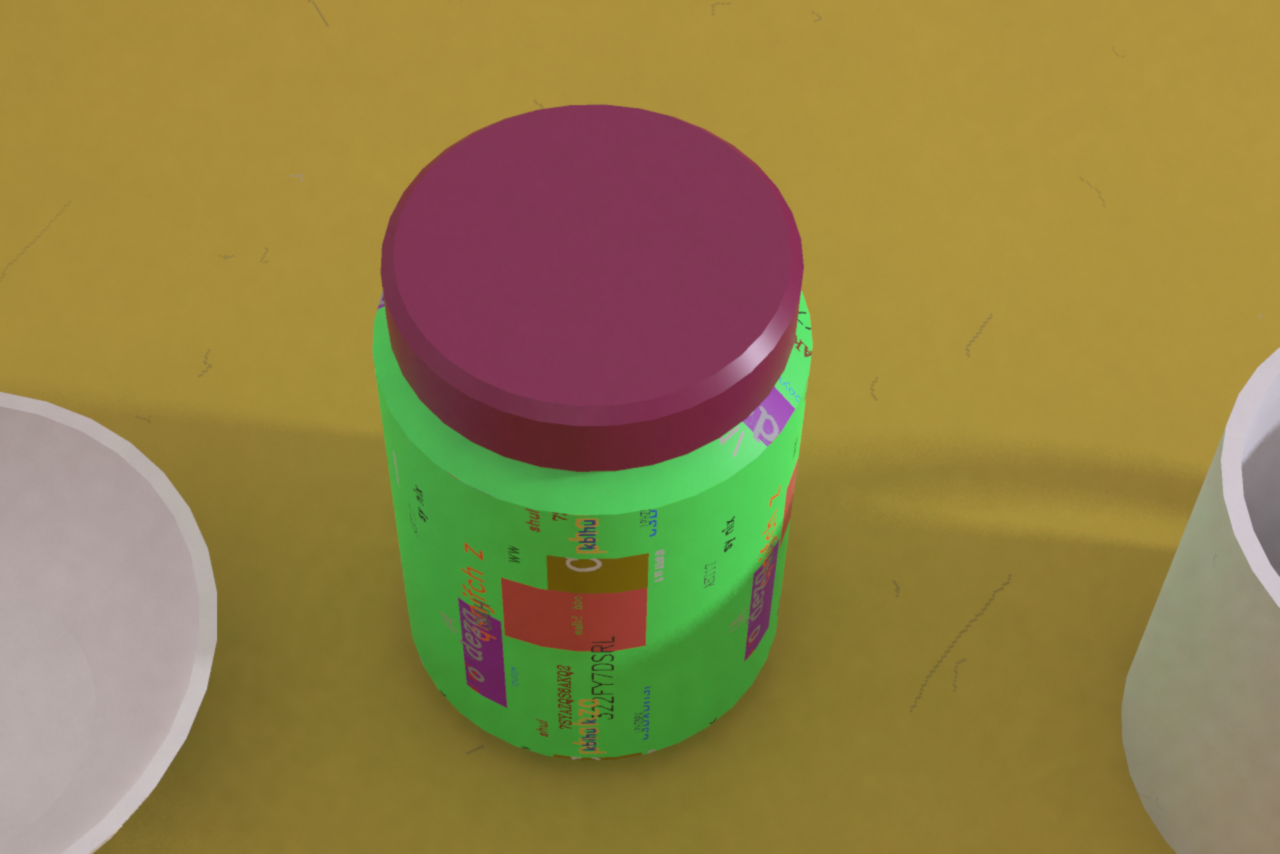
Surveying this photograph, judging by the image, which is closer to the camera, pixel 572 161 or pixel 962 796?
pixel 572 161

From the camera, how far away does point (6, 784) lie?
36.9cm

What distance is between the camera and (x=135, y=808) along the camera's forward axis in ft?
1.108

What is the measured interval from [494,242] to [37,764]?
132mm

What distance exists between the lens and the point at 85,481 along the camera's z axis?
0.385m

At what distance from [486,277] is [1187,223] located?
201 mm

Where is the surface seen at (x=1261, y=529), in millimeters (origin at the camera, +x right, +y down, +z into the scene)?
(111, 18, 385)

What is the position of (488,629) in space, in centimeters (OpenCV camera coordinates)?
(-2.4, 3.2, 34.5)

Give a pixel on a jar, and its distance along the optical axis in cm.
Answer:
(592, 423), 29.7 cm

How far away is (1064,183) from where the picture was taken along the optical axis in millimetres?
461

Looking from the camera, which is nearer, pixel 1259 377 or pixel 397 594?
pixel 1259 377

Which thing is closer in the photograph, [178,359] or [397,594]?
[397,594]

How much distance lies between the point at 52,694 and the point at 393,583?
6.4 centimetres

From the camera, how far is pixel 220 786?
1.228ft

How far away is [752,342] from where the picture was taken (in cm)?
30.4

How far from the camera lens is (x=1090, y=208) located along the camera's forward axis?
45.7cm

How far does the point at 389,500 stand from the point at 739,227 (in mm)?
120

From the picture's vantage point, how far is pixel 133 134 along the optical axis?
1.528ft
